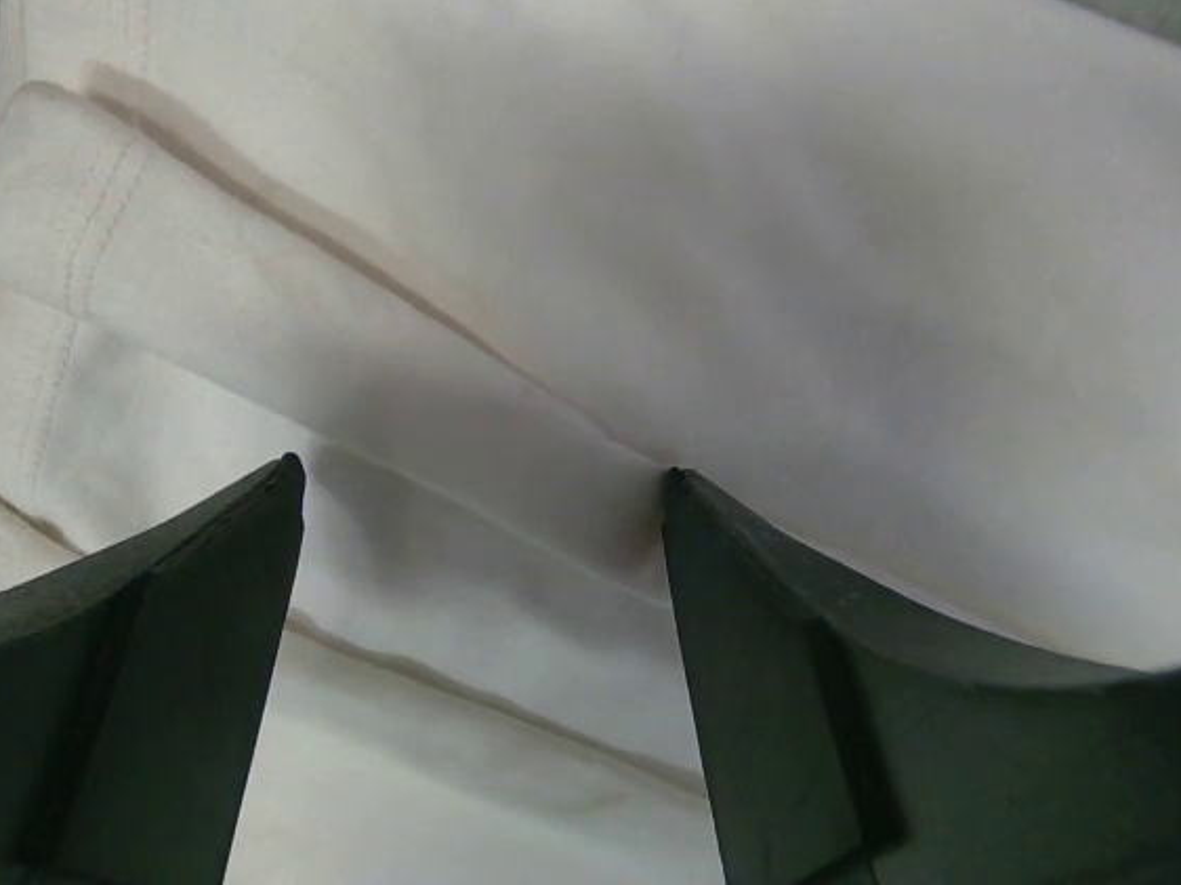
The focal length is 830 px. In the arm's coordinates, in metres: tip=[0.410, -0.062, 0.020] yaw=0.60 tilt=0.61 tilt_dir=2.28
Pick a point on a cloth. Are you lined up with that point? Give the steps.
Cloth: pixel (505, 200)
Where the gripper would land if lowered vertically: (482, 478)
Error right in the image: about 0.004 m
Error up in the image: about 0.050 m
Image right, in the arm's axes = (cos(yaw), sin(yaw)) = (cos(0.60), sin(0.60)) = (0.825, 0.565)
Image up, in the arm's axes = (-sin(yaw), cos(yaw)) = (-0.565, 0.825)
Move = error right * image right + error up * image up = 0.004 * (0.825, 0.565) + 0.050 * (-0.565, 0.825) = (-0.025, 0.044) m
Target = tip + move = (0.410, -0.062) + (-0.025, 0.044) = (0.385, -0.018) m
Length of the move = sqrt((-0.025)^2 + 0.044^2) = 0.051 m
Lined up (within 0.02 m)? 0.051 >= 0.02, so no
